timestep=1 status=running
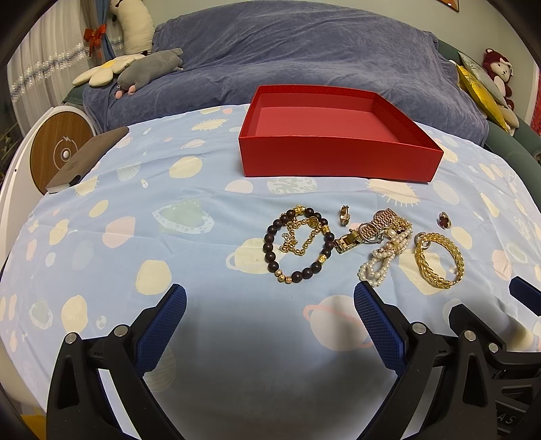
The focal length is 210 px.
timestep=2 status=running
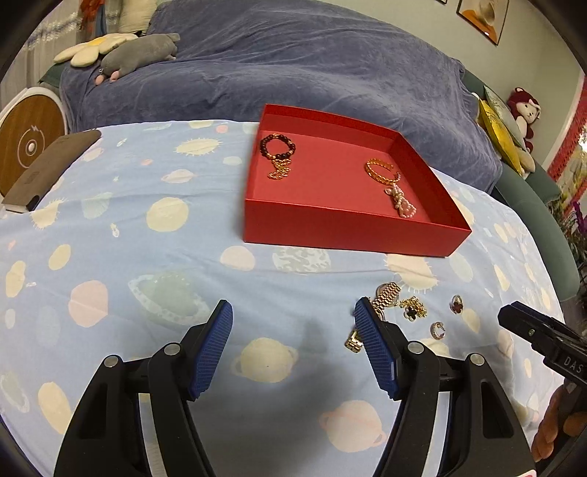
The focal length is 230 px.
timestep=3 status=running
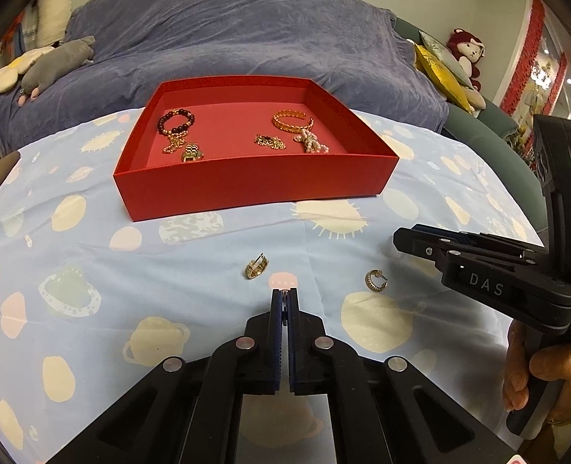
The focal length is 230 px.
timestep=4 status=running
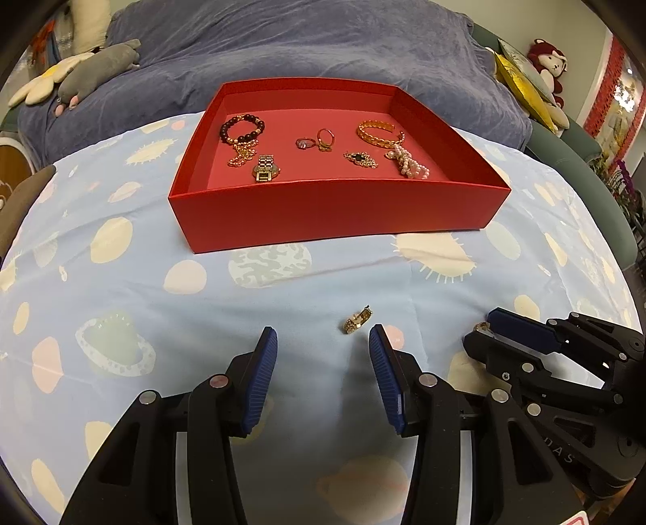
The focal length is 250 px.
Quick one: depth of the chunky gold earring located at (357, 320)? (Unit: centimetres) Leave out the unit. 13.4
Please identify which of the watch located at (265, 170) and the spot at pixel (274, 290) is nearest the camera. spot at pixel (274, 290)
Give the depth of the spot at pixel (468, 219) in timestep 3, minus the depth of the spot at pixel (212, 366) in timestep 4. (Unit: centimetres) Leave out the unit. 13.8
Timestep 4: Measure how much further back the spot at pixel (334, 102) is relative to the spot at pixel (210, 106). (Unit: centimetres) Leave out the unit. 10.3
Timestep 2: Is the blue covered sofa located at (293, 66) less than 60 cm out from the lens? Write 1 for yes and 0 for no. 0
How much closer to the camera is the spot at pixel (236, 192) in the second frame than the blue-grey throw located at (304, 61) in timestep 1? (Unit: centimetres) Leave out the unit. 57.2
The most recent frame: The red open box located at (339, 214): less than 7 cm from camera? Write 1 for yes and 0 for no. 0
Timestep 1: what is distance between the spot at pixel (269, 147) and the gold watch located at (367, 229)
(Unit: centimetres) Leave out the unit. 12.1
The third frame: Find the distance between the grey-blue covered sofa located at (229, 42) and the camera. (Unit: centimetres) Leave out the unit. 74.7
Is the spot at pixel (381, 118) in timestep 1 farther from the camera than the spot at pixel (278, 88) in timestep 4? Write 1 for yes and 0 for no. 1
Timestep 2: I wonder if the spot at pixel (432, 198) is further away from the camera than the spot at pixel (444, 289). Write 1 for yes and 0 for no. 1
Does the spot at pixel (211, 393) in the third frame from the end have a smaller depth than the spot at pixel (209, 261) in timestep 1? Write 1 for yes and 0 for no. 1
